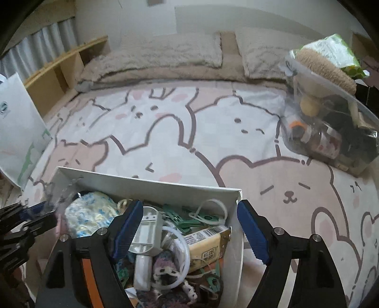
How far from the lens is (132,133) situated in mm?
379

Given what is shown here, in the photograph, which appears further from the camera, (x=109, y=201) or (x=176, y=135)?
(x=176, y=135)

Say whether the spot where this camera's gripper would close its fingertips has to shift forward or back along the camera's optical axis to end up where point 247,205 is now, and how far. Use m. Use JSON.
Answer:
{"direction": "back", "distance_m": 0.030}

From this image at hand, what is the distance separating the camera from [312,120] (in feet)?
0.789

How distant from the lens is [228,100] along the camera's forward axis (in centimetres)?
42.3

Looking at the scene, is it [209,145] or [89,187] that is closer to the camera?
[89,187]

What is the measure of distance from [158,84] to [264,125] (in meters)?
0.450

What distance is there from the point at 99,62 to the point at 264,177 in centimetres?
94.4

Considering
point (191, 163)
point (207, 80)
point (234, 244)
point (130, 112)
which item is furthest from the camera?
point (207, 80)

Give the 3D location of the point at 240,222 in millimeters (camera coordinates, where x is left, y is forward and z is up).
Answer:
(-38, 101, -46)

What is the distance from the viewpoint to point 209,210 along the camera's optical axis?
0.178m

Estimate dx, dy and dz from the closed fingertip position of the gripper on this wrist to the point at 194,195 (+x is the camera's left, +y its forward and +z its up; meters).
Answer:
(-0.002, 0.029, 0.000)

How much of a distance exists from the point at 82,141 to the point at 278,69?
802mm

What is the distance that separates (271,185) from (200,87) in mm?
414

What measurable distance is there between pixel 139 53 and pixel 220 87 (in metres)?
0.440

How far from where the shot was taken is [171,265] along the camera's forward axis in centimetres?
13.5

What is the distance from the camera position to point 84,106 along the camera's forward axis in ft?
1.686

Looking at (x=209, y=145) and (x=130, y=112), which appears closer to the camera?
(x=209, y=145)

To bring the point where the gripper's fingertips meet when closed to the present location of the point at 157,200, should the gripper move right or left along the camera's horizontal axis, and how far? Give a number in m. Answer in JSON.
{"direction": "left", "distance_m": 0.045}

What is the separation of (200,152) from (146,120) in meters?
0.202

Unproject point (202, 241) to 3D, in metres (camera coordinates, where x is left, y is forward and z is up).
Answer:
(-0.013, 0.152, -0.091)

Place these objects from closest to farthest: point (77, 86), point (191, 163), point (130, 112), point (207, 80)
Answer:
point (191, 163)
point (130, 112)
point (207, 80)
point (77, 86)

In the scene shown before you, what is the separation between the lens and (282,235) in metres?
0.065

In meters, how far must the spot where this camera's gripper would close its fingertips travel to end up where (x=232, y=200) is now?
0.049

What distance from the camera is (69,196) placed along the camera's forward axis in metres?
0.214

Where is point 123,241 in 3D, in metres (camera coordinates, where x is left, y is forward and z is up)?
(0.040, 0.071, -0.046)

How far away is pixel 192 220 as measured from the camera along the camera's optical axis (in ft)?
0.574
